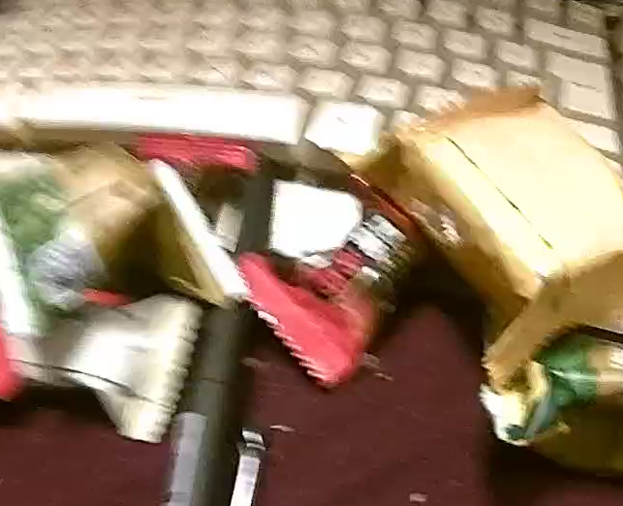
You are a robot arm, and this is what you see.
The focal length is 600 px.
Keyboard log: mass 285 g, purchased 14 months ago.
What is the depth value of pixel (363, 149)?
0.168 m
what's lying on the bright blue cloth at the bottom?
the cloth is dark maroon, not blue; wrappers and a black stick-like object are on it
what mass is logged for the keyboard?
285 g
Along the viewing direction, how far away is the spot at (204, 446)?
0.111 m
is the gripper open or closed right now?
can't tell, gripper isn't clearly visible
Work out how far the tan packet at (533, 215) is from the camera's viewpoint.
0.118 m
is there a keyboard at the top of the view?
Yes, a light-coloured keyboard runs across the top.
Which is closer to the camera if you compare pixel (308, 3) and the green packet at (620, 408)?
The green packet at (620, 408)
